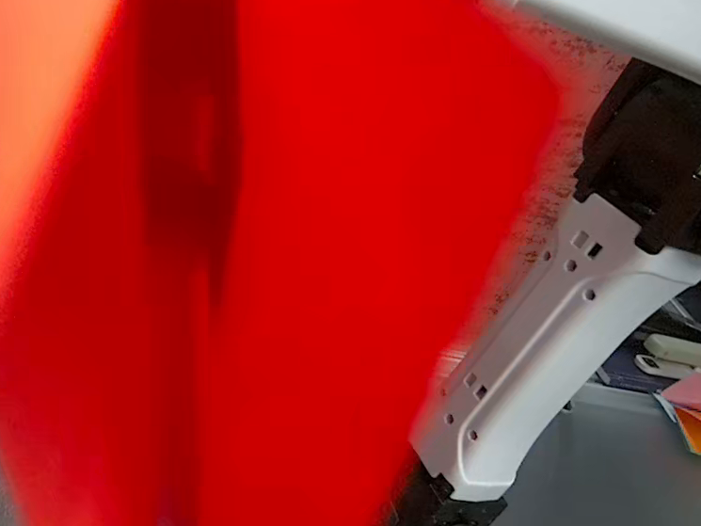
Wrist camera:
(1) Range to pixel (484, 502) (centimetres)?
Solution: 47.0 centimetres
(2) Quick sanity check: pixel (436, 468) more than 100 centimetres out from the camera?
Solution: no
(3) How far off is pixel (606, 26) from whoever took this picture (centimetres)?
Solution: 27.7 centimetres
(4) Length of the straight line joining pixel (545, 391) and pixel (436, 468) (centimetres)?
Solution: 8.4 centimetres
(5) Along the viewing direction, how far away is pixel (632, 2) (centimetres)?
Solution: 27.5 centimetres
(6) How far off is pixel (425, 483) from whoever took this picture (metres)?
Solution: 0.464 metres
